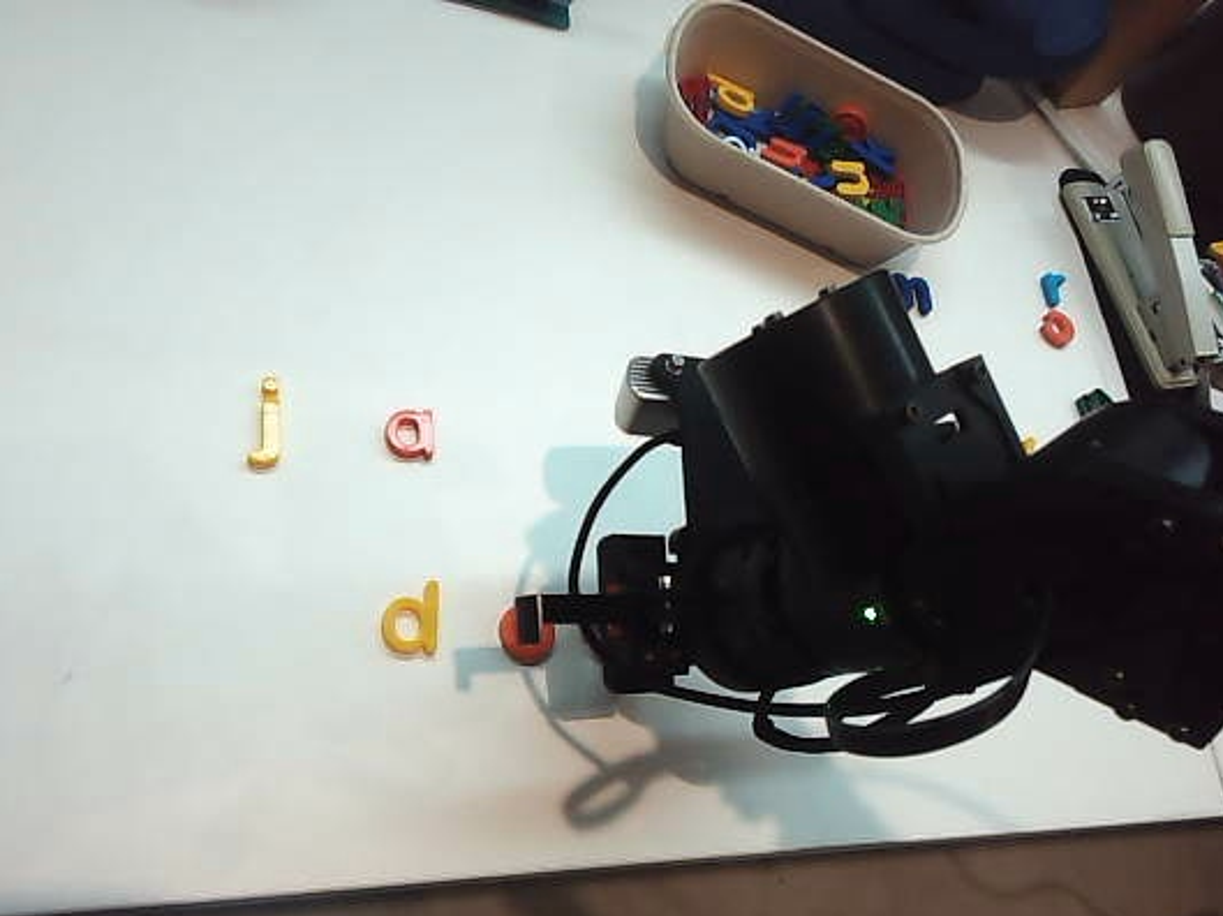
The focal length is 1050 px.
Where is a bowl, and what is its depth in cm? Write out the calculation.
Pixel: (921, 220)
Edge pixels: (667, 70), (959, 216)
Apparent size = sqrt((959 - 667)**2 + (216 - 70)**2) = 326 px
Physical size ~ 18.6 cm
Distance = focal length * physical size / apparent size = 1050 * 18.6 / 326 = 59.9 cm
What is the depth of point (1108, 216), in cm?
71.5
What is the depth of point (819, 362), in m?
0.274
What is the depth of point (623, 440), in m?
0.521
